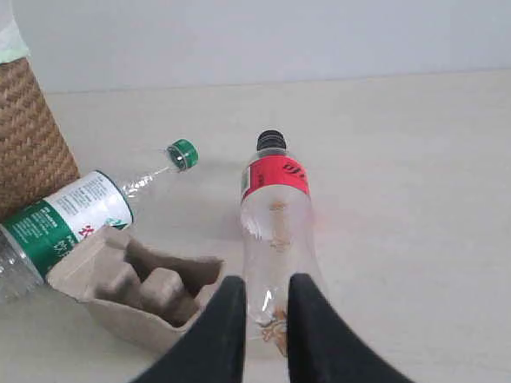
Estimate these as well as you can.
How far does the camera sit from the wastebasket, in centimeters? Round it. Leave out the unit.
39
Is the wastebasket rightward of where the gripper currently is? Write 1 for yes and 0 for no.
0
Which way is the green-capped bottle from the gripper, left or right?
left
